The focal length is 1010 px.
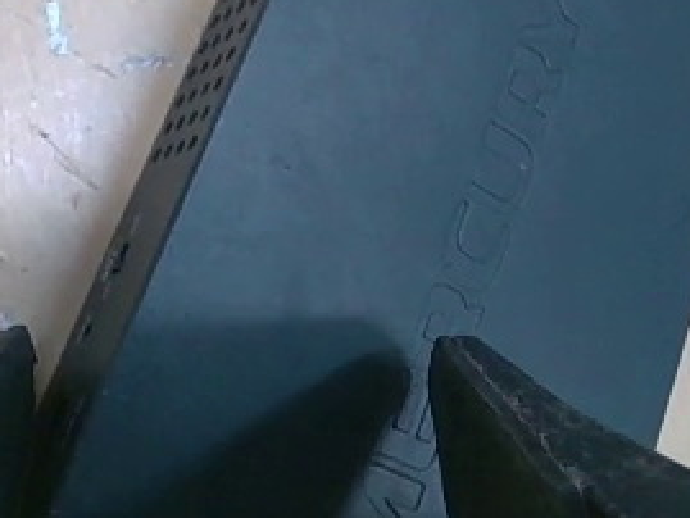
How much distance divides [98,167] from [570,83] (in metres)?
0.079

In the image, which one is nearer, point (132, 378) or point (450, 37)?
point (132, 378)

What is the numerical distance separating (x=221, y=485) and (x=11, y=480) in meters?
0.029

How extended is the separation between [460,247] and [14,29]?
0.076 meters

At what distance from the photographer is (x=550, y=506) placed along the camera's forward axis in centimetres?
9.4

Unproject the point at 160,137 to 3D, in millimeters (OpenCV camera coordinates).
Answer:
(-29, -19, 158)

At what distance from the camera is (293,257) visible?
0.143 m

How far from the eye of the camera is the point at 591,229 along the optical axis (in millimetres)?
171

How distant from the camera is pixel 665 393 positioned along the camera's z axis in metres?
0.179

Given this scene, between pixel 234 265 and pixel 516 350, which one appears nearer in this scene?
pixel 234 265

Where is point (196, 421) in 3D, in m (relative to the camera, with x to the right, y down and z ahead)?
(-0.020, 0.022, 0.135)

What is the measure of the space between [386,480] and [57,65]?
0.081 metres

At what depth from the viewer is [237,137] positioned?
140 mm

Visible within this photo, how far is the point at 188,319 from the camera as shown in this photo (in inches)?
5.30

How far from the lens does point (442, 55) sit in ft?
0.517

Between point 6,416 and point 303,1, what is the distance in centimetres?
7.3

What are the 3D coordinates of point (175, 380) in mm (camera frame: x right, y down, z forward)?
(-23, 16, 133)

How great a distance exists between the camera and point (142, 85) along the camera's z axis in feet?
0.526

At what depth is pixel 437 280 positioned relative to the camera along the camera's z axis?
0.508 feet

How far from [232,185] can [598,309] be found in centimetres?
6.9
